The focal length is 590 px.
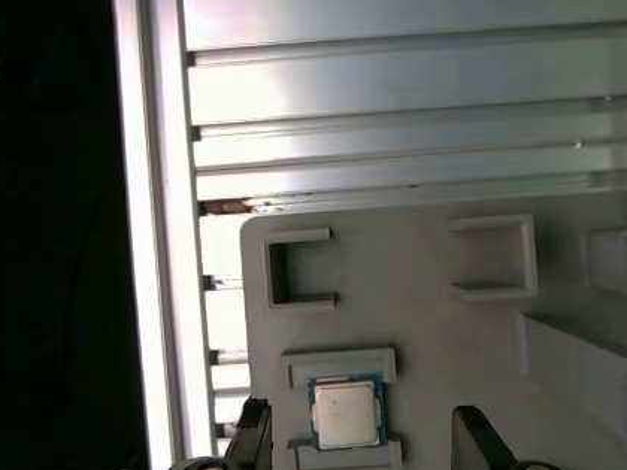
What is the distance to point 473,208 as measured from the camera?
30.8 centimetres

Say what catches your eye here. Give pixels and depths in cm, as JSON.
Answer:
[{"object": "pale grey fixture plate", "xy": [460, 346], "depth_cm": 30.6}, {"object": "cpu", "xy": [344, 414], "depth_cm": 29.7}]

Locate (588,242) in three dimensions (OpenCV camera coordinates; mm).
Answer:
(141, 4, 297)

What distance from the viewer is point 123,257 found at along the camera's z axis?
1.168 metres

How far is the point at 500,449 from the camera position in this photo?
4.79 inches

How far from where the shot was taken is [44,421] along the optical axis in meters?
1.180

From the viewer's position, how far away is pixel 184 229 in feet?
1.050

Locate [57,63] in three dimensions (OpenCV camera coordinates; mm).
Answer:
(-498, -334, 1167)

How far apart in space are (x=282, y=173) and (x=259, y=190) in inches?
0.61

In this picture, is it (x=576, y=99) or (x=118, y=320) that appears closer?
(x=576, y=99)

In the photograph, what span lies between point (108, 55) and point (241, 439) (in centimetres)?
116.7

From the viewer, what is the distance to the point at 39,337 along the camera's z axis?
3.860 ft

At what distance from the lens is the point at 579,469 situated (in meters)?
0.305

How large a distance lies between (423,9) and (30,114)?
3.472ft

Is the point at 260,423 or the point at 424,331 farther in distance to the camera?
the point at 424,331

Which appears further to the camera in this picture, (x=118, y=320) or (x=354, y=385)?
(x=118, y=320)

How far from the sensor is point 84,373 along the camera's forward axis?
1173mm

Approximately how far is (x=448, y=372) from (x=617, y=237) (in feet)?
0.351
